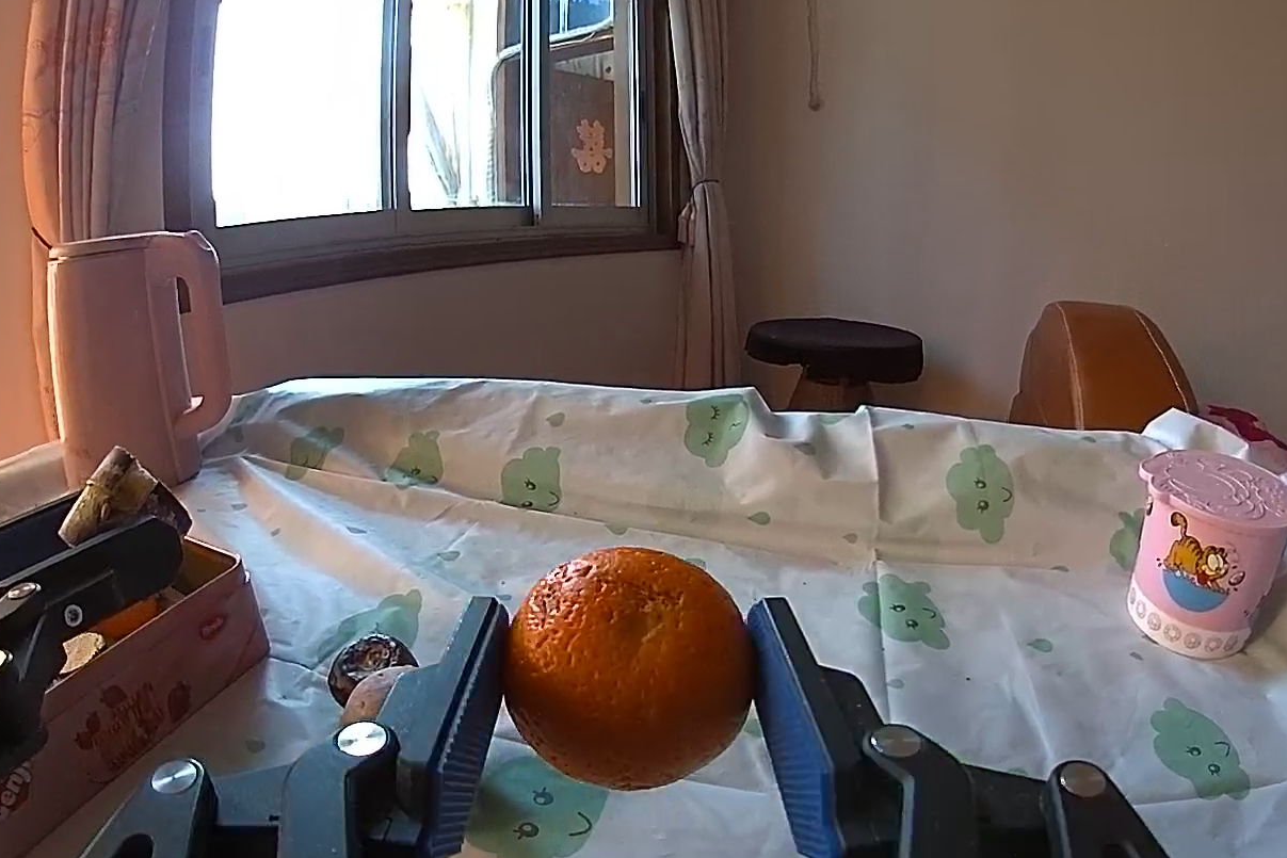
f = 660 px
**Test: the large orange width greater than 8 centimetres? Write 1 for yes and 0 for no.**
0

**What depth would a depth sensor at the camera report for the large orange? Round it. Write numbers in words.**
ten centimetres

